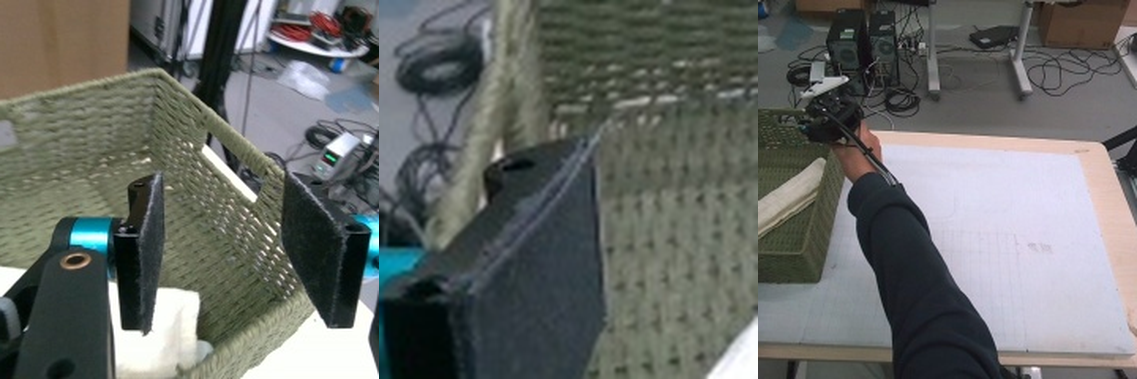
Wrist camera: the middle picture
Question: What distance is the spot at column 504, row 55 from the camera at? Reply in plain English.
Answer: Roughly 321 mm.

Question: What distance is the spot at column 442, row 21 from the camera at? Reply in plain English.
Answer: Roughly 2262 mm.

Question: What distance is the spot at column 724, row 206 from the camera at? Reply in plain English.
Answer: Roughly 399 mm.

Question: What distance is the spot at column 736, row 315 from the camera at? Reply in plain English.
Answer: Roughly 343 mm.

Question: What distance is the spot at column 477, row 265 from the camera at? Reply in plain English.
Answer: Roughly 77 mm.

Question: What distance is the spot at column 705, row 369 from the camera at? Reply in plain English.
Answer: Roughly 324 mm.

